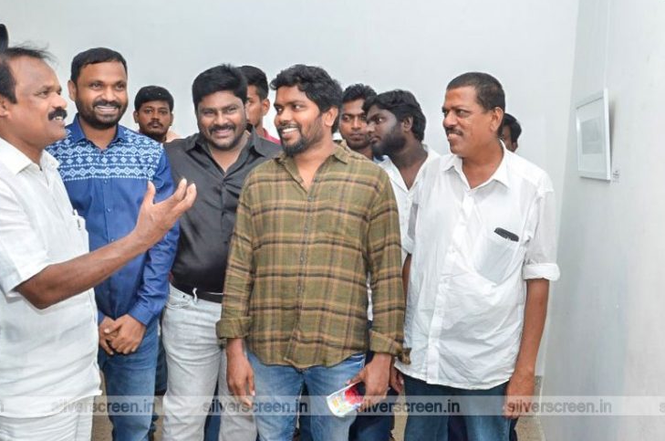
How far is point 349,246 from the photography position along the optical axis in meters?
1.79

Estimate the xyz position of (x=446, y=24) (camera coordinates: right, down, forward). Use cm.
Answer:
(64, -110, 346)

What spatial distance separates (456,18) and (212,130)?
192 cm

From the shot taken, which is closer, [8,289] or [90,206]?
[8,289]

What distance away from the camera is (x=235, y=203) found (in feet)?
6.87

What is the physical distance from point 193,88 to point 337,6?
1.69 meters

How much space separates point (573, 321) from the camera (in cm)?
265

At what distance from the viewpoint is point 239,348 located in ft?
6.09

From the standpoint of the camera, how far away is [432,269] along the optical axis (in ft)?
6.10

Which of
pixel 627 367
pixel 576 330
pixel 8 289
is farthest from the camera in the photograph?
pixel 576 330

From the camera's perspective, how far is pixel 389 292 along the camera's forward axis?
1.83m

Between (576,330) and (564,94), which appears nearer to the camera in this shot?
(576,330)

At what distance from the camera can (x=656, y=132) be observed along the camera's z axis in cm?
173

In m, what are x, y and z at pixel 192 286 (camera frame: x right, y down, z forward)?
(-0.47, 0.22, 2.10)

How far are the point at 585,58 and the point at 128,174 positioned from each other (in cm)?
219

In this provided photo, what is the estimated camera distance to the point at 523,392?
1.82 m

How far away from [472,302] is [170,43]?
8.94 feet

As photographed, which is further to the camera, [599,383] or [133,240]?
[599,383]

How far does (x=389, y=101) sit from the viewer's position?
2.76 m

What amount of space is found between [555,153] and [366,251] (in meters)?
1.96

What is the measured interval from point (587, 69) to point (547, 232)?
140cm

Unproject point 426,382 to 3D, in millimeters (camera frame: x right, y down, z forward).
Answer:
(288, 494, 1894)

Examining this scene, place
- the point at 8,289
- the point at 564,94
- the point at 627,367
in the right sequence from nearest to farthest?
the point at 8,289, the point at 627,367, the point at 564,94
